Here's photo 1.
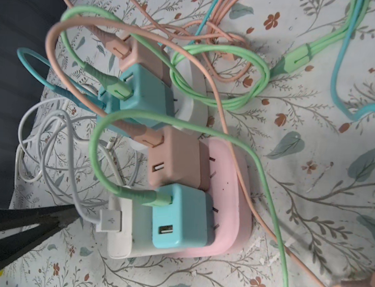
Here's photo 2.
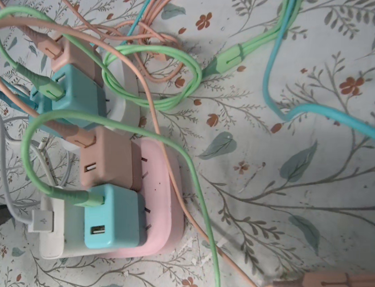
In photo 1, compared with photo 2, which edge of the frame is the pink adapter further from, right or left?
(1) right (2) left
(2)
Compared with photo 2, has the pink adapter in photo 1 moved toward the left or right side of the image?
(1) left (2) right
(2)
